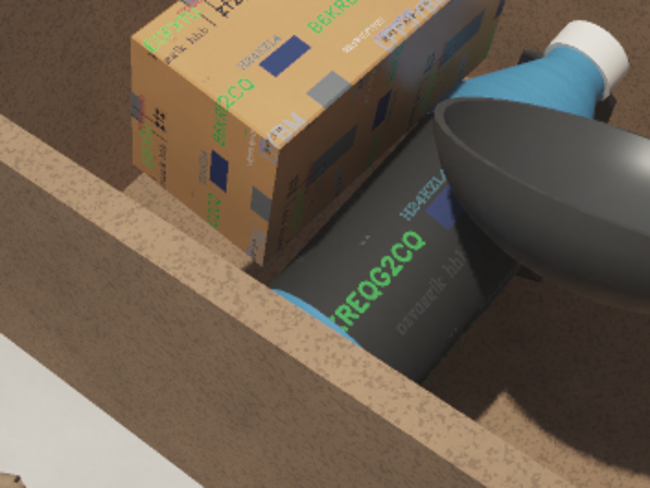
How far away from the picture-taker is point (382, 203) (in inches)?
17.48

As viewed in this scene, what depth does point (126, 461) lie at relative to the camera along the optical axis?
1.766 feet

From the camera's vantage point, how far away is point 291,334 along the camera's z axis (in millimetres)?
366

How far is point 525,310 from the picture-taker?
563mm

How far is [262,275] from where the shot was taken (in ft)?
1.922

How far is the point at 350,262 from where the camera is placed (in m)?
0.432

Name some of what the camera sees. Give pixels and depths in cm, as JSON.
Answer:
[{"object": "bowl", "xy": [626, 196], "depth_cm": 45.0}]
